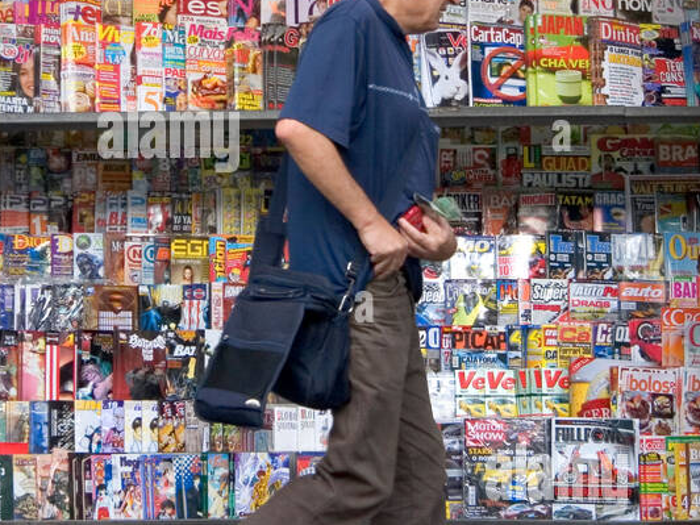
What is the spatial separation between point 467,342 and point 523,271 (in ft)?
0.93

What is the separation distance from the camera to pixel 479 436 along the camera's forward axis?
5526mm

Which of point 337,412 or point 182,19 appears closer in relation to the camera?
point 337,412

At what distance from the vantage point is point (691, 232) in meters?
5.58

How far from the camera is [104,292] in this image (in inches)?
213

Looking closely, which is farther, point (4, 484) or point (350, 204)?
point (4, 484)

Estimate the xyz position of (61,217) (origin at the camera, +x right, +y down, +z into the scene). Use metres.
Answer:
(-0.91, -0.14, 5.42)

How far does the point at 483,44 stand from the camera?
5.41 metres

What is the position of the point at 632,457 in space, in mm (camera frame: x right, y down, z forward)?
(875, 606, 5558)

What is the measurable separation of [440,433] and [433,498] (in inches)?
11.1

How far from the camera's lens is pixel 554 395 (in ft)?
18.2

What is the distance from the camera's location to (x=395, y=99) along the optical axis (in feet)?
14.1

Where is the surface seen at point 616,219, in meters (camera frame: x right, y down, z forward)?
(0.83, -0.14, 5.57)

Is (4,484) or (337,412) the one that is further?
(4,484)

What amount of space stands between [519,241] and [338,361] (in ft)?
4.66

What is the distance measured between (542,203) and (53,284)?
1566 mm

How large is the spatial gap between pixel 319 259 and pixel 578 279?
148 centimetres

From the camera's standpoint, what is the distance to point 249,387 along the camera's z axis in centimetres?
420

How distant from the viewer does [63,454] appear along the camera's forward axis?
5384 millimetres

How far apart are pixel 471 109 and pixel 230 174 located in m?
0.78

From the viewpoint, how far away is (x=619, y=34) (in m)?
5.44
